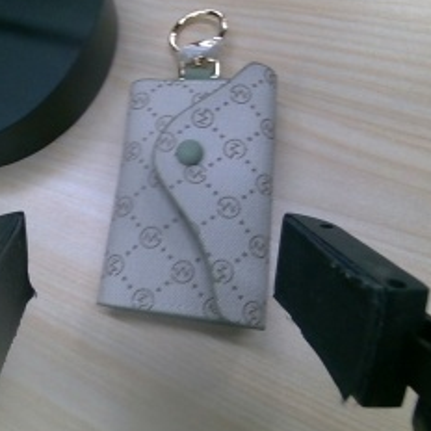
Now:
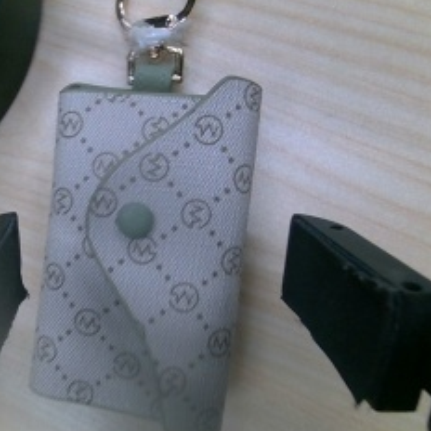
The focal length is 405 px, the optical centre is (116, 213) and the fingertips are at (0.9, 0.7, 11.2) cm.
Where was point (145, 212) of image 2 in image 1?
[197, 146]
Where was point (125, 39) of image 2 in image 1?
[176, 59]
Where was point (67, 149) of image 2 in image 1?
[137, 117]
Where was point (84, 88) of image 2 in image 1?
[149, 79]
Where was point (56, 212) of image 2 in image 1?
[127, 160]
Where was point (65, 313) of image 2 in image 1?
[133, 231]
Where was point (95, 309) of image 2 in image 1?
[157, 226]
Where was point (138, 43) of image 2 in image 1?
[186, 54]
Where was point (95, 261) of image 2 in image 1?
[158, 186]
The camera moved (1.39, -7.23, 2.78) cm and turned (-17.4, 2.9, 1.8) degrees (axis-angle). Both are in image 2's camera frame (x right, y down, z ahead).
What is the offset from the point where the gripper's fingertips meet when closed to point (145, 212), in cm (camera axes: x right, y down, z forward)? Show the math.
Match in image 1: (197, 146)
Lens distortion: small
Corrected for the turn = (197, 146) rotated by (17.4, -2.9, -1.8) degrees = (179, 7)
Shift in y = 7 − 212 = -205 px
Pixels from centre = 7 − 213 = -206 px
Depth = (focal length × move down − pixels from centre × move ahead) / shift = (405 × (-7.23) − (-206) × 2.78) / (-205) = (-2928.15 − (-572.68)) / (-205) = -2355.47 / (-205) = 11.5 cm
Right of the camera = (x − centre x) × depth / focal length = (145 − 116) × 11.5 / 405 = 0.8 cm
Down from the camera = (y − centre y) × depth / focal length = (212 − 213) × 11.5 / 405 = 0.0 cm
From the fingertips = (right, down, depth) − fingertips = (0.8, 0.0, 11.5) − (0.9, 0.7, 11.2) = (-0.1, -0.7, 0.3) cm
Between the fingers? yes
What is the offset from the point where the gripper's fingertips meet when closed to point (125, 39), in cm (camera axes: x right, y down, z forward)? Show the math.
Match in image 1: (176, 59)
Lens distortion: small
Corrected for the turn = (176, 59) rotated by (17.4, -2.9, -1.8) degrees = (156, -106)
Shift in y = -106 − 39 = -145 px
Pixels from centre = -106 − 213 = -319 px
Depth = (focal length × move down − pixels from centre × move ahead) / shift = (405 × (-7.23) − (-319) × 2.78) / (-145) = (-2928.15 − (-886.82)) / (-145) = -2041.33 / (-145) = 14.1 cm
Right of the camera = (x − centre x) × depth / focal length = (125 − 116) × 14.1 / 405 = 0.3 cm
Down from the camera = (y − centre y) × depth / focal length = (39 − 213) × 14.1 / 405 = -6.1 cm
From the fingertips = (right, down, depth) − fingertips = (0.3, -6.1, 14.1) − (0.9, 0.7, 11.2) = (-0.6, -6.8, 2.9) cm
Between the fingers? no
